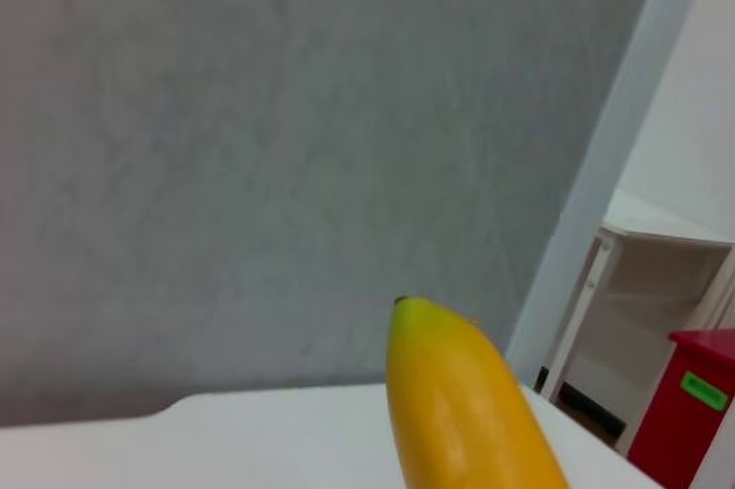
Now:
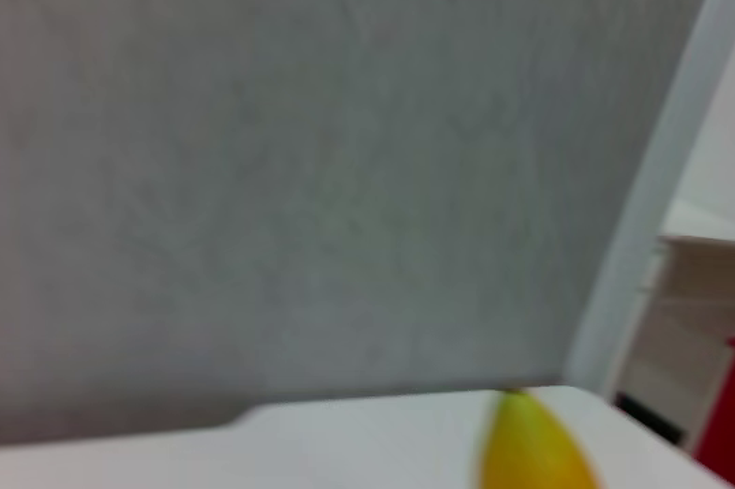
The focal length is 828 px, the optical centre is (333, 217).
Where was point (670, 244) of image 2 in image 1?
[616, 239]
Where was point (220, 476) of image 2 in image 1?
[141, 466]
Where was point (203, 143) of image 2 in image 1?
[132, 130]
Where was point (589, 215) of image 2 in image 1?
[527, 212]
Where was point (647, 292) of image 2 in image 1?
[593, 286]
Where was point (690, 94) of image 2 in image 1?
[629, 95]
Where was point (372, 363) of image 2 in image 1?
[307, 354]
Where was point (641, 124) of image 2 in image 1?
[580, 123]
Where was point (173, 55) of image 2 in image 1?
[101, 38]
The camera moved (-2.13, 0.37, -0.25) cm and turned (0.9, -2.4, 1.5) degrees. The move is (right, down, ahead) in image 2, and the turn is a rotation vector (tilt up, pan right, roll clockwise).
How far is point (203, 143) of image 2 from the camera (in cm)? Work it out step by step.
In image 1: (132, 130)
Lens distortion: small
Without the rotation = (132, 130) rotated by (-0.9, 2.4, -1.5) degrees = (167, 149)
Shift in x = 167 − 203 = -36 px
Pixels from centre = 167 − 333 = -166 px
Depth = (focal length × move right − pixels from centre × move ahead) ÷ shift = (828 × (-2.13) − (-166) × (-0.25)) ÷ (-36) = (-1763.64 − 41.5) ÷ (-36) = -1805.14 ÷ (-36) = 50.1 cm
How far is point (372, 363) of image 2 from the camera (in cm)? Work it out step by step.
In image 1: (307, 354)
Lens distortion: small
Without the rotation = (307, 354) rotated by (-0.9, 2.4, -1.5) degrees = (345, 368)
Shift in x = 345 − 372 = -27 px
Pixels from centre = 345 − 333 = 12 px
Depth = (focal length × move right − pixels from centre × move ahead) ÷ shift = (828 × (-2.13) − 12 × (-0.25)) ÷ (-27) = (-1763.64 − (-3)) ÷ (-27) = -1760.64 ÷ (-27) = 65.2 cm
